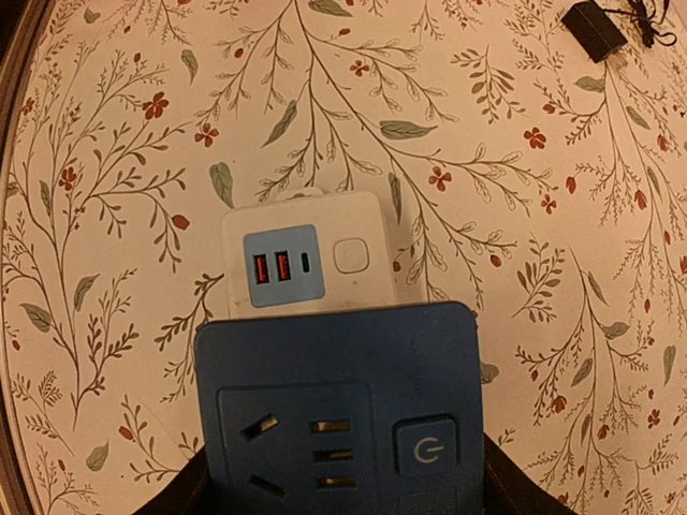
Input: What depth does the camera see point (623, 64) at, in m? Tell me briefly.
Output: Point (623, 64) has a depth from the camera of 0.232 metres.
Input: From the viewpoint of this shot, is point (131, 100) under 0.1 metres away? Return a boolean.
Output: false
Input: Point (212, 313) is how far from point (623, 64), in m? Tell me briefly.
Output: The vector from point (623, 64) to point (212, 313) has a length of 0.383 metres.
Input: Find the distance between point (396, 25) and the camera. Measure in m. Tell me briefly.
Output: The range from the camera to point (396, 25) is 0.218 metres.
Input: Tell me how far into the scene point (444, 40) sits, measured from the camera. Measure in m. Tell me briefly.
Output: The distance from the camera to point (444, 40) is 0.219 metres.
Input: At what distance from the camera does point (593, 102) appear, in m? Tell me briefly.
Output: Point (593, 102) has a depth from the camera of 0.222 metres.
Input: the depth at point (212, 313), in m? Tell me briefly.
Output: Seen from the camera, point (212, 313) lies at a depth of 0.188 metres.
